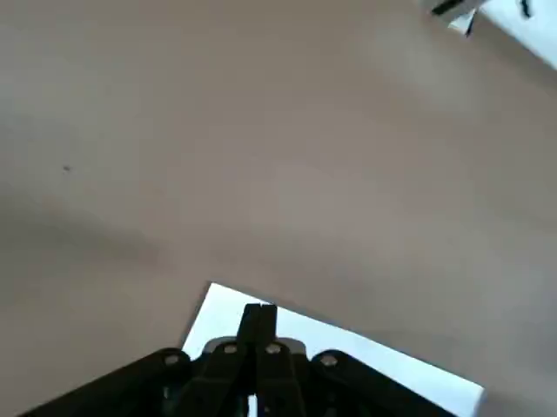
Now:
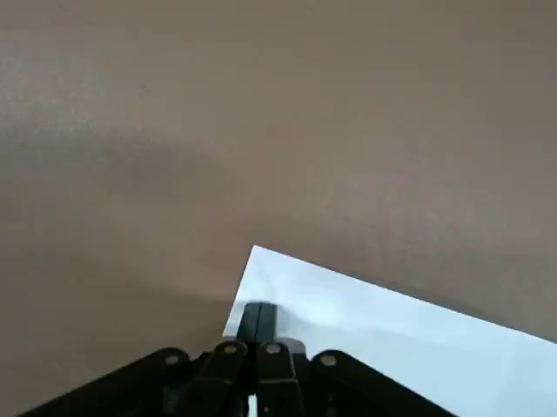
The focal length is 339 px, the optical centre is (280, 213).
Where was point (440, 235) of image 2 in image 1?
[315, 280]
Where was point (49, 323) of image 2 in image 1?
[86, 321]
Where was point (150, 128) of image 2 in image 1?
[159, 212]
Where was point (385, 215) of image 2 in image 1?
[286, 267]
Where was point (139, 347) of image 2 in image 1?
[140, 336]
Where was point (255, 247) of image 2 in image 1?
[212, 284]
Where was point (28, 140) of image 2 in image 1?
[85, 215]
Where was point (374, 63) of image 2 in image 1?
[287, 185]
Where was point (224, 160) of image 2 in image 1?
[199, 233]
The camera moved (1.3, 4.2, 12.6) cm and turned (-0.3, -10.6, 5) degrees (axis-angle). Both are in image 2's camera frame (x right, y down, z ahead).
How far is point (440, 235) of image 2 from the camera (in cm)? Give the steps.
Same point in image 1: (315, 280)
Lens distortion: small
Corrected for the turn = (315, 280) rotated by (0.3, 10.6, -5) degrees = (386, 274)
Disparity in x = 386 − 440 = -54 px
Pixels from centre = 386 − 280 = 106 px
Depth = (focal length × move right − pixels from centre × move ahead) / disparity = (339 × 1.3 − 106 × 12.6) / (-54) = (440.7 − 1335.6) / (-54) = -894.9 / (-54) = 16.6 cm
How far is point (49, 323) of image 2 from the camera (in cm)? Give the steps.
Same point in image 1: (86, 321)
Lens distortion: small
Corrected for the turn = (86, 321) rotated by (0.3, 10.6, -5) degrees = (171, 323)
Disparity in x = 171 − 49 = 122 px
Pixels from centre = 171 − 280 = -109 px
Depth = (focal length × move right − pixels from centre × move ahead) / disparity = (339 × 1.3 − (-109) × 12.6) / 122 = (440.7 − (-1373.4)) / 122 = 1814.1 / 122 = 14.9 cm
